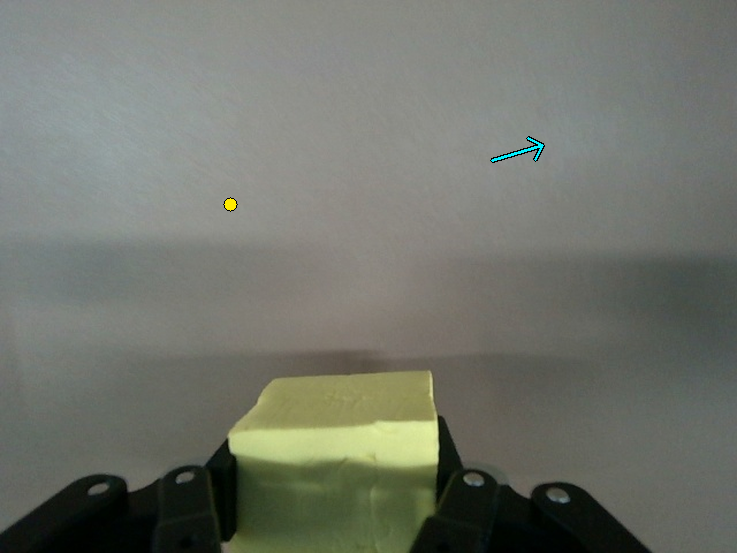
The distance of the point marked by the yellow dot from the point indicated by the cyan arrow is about 0.15 metres.
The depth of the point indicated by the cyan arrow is 0.21 metres.
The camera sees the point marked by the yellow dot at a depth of 0.22 metres.
